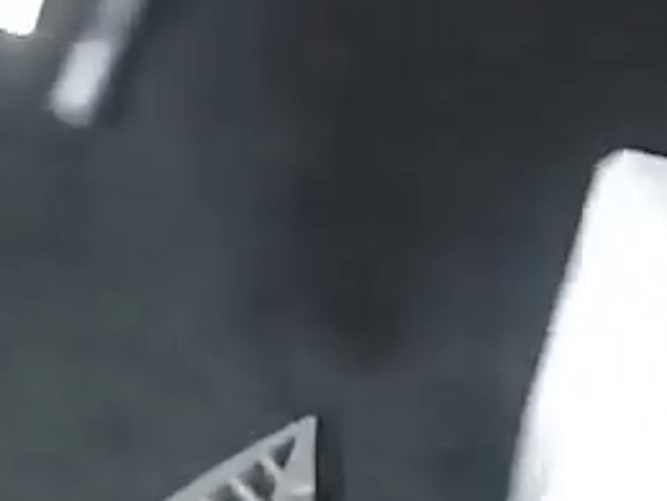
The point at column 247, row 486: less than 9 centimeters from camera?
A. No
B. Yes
A. No
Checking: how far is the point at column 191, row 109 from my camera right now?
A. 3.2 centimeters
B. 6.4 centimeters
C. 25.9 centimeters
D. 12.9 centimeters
D. 12.9 centimeters
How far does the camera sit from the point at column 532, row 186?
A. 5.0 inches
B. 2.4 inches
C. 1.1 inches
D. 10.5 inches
A. 5.0 inches
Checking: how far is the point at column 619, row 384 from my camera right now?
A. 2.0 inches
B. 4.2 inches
B. 4.2 inches
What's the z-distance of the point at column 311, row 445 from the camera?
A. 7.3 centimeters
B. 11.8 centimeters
B. 11.8 centimeters
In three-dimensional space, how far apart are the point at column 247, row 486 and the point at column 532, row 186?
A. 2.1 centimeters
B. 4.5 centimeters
B. 4.5 centimeters
